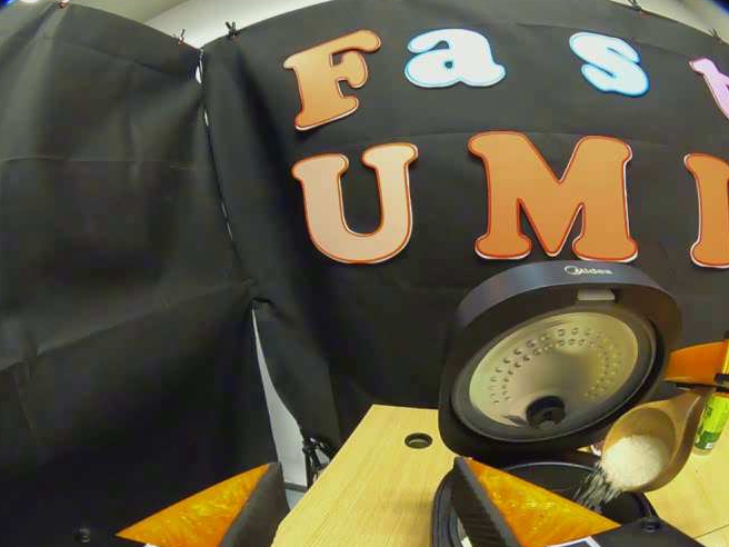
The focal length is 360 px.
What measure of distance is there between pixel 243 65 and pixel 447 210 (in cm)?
85.5

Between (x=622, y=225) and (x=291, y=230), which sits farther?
(x=291, y=230)

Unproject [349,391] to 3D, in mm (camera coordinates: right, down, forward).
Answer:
(-45, 409, 1030)

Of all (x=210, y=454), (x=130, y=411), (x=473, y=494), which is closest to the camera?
(x=473, y=494)

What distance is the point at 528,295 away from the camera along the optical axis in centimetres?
23.3

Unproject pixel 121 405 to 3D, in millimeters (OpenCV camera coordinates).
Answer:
(-488, 280, 542)

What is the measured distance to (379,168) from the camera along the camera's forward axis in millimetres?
833

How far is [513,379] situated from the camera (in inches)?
11.88

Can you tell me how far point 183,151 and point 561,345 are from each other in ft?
3.24

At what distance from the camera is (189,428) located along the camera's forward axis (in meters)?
0.72

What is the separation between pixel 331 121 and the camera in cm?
86.4

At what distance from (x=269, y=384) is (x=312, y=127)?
91.5 cm

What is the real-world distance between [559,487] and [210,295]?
89.6cm

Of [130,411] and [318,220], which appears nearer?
[130,411]

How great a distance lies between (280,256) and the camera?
3.317 feet

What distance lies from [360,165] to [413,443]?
0.74 m

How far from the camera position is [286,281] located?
1023mm

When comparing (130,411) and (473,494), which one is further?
(130,411)

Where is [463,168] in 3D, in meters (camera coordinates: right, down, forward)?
(0.222, -0.274, 0.752)

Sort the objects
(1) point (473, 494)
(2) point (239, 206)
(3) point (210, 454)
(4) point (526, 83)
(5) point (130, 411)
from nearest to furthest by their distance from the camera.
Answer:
(1) point (473, 494) → (5) point (130, 411) → (4) point (526, 83) → (3) point (210, 454) → (2) point (239, 206)

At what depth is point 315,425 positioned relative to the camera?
1.11 m

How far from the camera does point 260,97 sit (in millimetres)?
927

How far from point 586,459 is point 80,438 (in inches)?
31.62
